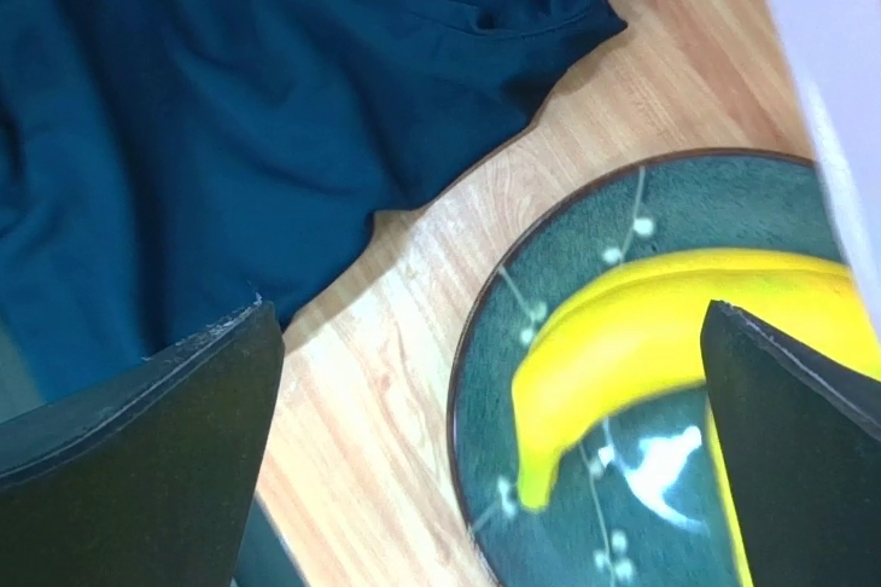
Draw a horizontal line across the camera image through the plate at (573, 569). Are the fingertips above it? yes
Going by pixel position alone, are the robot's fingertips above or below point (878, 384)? above
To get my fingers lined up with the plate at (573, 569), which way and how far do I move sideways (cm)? right: 3.2
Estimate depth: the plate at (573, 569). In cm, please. 30.2
